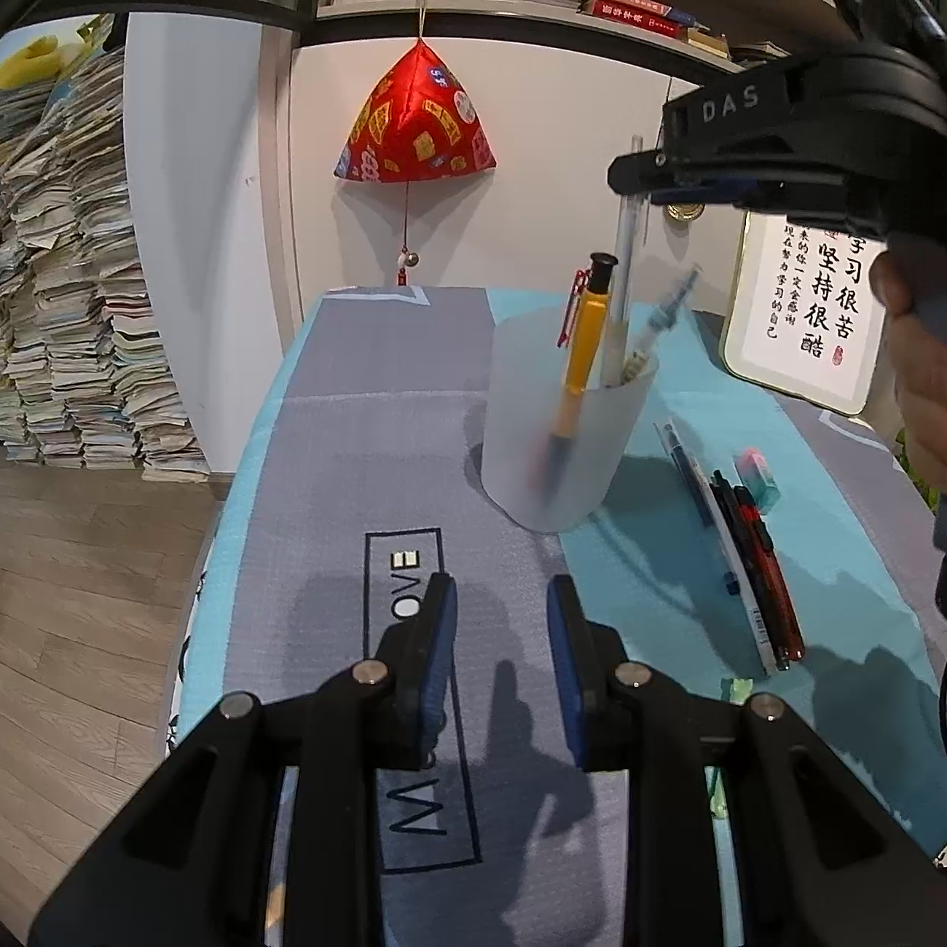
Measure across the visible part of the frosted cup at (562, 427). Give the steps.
True span ≈ 7.1 cm
Opposite edges: (488, 396), (623, 453)
Span in the image = sqrt((623 - 488)^2 + (453 - 396)^2) = 147 px
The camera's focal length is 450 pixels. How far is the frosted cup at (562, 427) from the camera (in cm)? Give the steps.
Distance = focal length * true span / span in the image = 450 * 7.1 / 147 = 21.7 cm
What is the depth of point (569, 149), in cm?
50.0
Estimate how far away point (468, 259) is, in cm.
61.9
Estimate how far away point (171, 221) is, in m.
0.422
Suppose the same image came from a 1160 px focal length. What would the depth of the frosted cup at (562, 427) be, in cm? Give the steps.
Distance = focal length * true span / span in the image = 1160 * 7.1 / 147 = 56.0 cm
